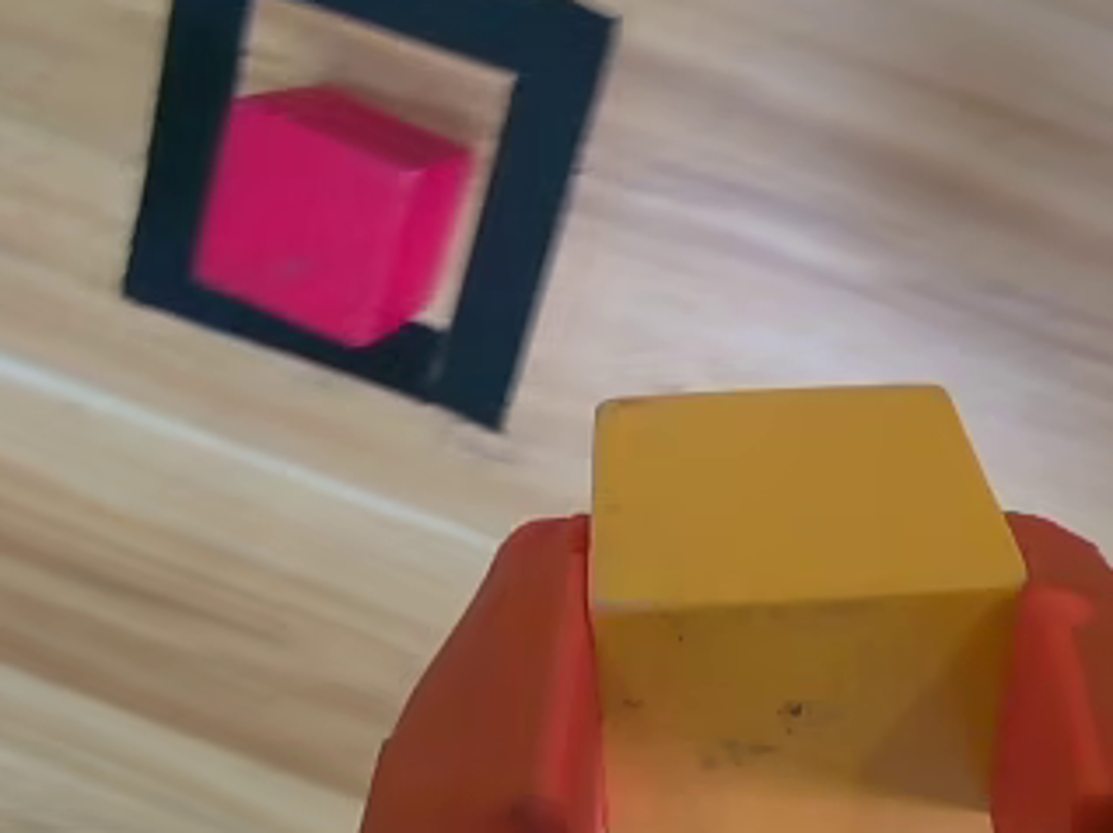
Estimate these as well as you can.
Cutting a taut straight cable from the camera to each object, which object, the red cube at <334, 197> or the small matte yellow cube at <799, 565>, gets the shorter cable?
the small matte yellow cube

Would the left-right distance between the red cube at <334, 197> and the small matte yellow cube at <799, 565> start shrinking if the red cube at <334, 197> rolled toward the right of the picture?
yes

To carry the small matte yellow cube at <799, 565> over to the red cube at <334, 197>, should the arm head toward the right side of the frame?
no

If the small matte yellow cube at <799, 565> were moved to exactly where the red cube at <334, 197> is, would it look smaller in the photo?
yes

